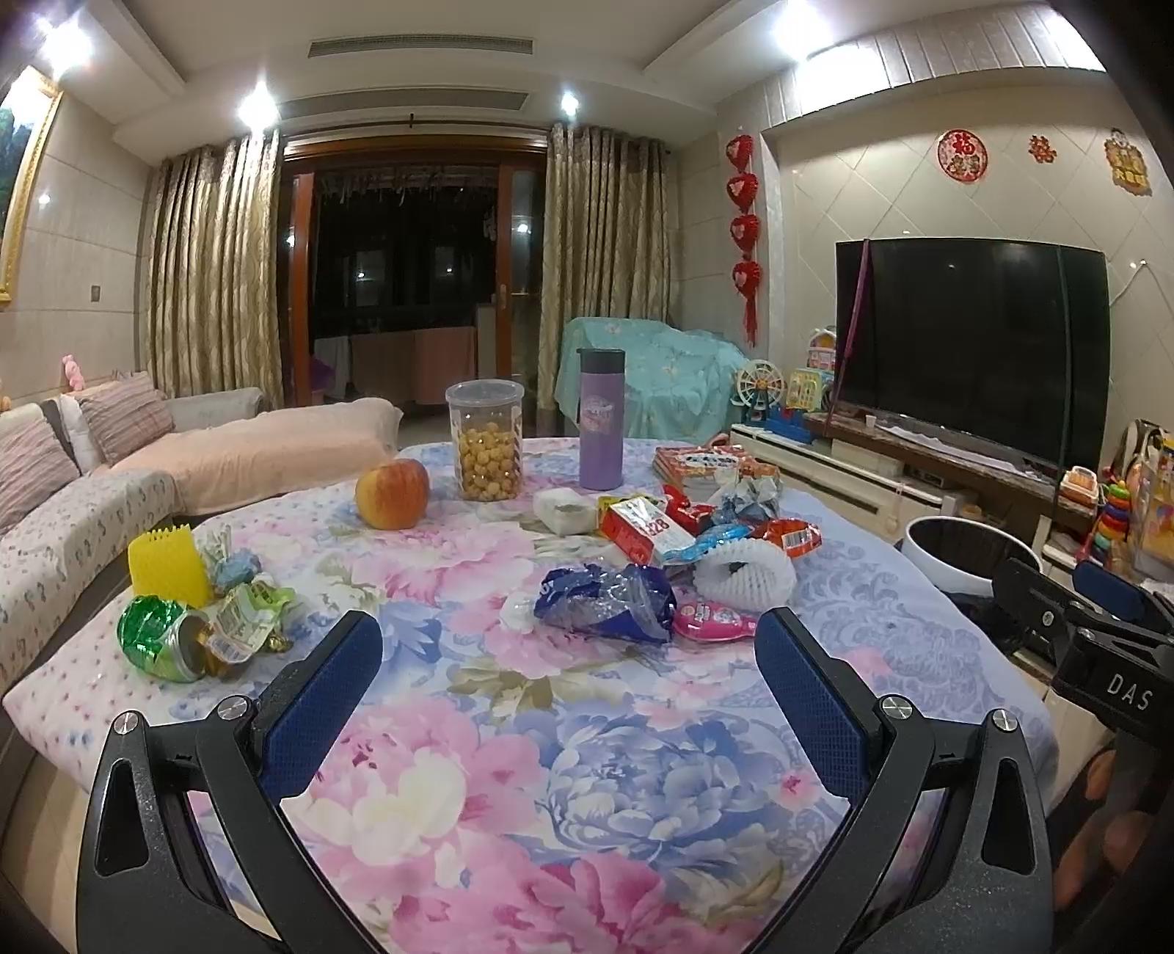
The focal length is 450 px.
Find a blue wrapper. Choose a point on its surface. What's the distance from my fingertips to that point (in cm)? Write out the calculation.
Where the fingertips would meet: pixel (564, 600), depth ≈ 13.1 cm
Blue wrapper: pixel (625, 604), depth ≈ 30.5 cm
Forward = object depth - fingertip depth = 30.5 - 13.1 = 17.4 cm
Right of the fingertips ≈ 4.2 cm
Down from the fingertips ≈ 5.0 cm
Total distance = √(forward² + right² + down²) = √(17.4² + 4.2² + 5.0²) = 18.6 cm
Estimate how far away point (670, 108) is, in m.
2.050
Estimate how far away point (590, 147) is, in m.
2.420
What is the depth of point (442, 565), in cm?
42.0
